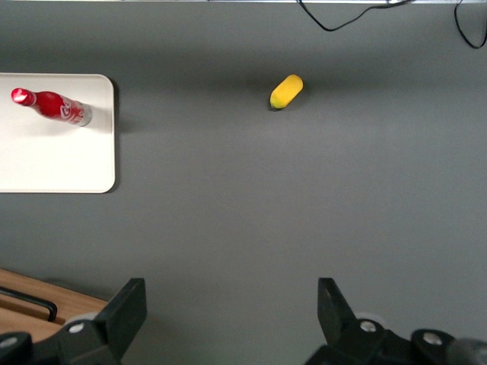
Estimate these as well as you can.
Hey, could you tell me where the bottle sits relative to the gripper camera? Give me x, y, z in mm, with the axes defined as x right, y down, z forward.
(-356, -141, 534)
